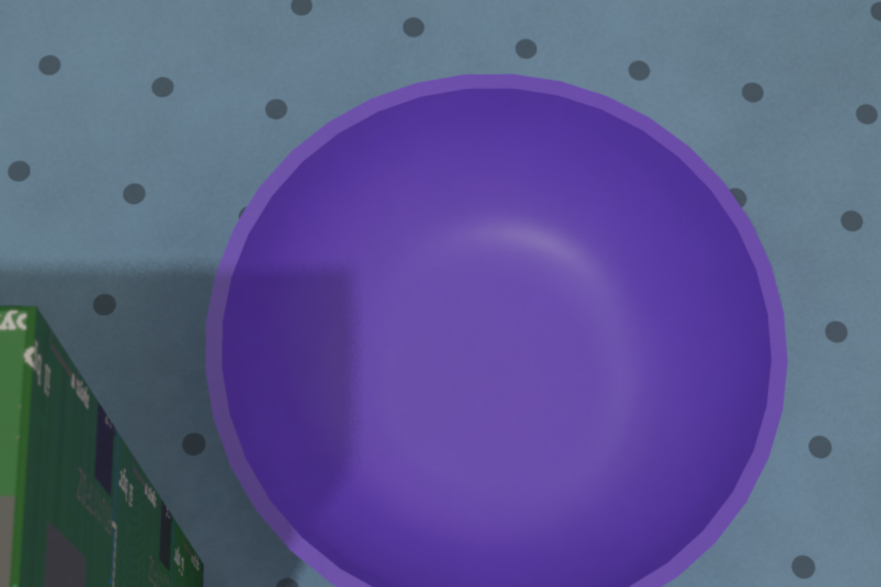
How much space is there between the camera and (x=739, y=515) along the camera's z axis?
1.174 ft

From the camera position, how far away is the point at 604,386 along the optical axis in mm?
361

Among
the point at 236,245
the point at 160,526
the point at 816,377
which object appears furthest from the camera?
the point at 816,377

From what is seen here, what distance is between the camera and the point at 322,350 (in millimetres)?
359

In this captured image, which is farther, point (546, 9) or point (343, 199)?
point (546, 9)

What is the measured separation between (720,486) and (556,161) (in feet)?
0.239

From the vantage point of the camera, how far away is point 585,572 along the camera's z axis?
1.106ft

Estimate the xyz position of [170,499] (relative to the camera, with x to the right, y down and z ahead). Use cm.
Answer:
(-5.3, 4.0, 35.6)

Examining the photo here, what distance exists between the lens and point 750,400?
34.0 centimetres

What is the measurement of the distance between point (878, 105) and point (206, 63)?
0.465 feet

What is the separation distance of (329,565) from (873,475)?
0.112m

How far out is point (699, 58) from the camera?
38.7 centimetres

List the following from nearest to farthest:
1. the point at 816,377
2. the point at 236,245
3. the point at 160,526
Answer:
1. the point at 160,526
2. the point at 236,245
3. the point at 816,377

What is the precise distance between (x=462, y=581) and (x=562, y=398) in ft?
0.144

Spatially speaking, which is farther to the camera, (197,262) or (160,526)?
(197,262)

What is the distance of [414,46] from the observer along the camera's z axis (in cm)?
38.6

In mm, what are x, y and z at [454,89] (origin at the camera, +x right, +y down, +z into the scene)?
(3, -39, 350)

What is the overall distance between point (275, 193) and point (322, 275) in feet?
0.077

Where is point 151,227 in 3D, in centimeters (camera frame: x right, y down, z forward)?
(-5.9, -1.3, 37.3)

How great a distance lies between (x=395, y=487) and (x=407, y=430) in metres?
0.012

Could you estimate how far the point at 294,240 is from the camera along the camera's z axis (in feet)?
1.159

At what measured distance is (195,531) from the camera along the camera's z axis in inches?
13.96
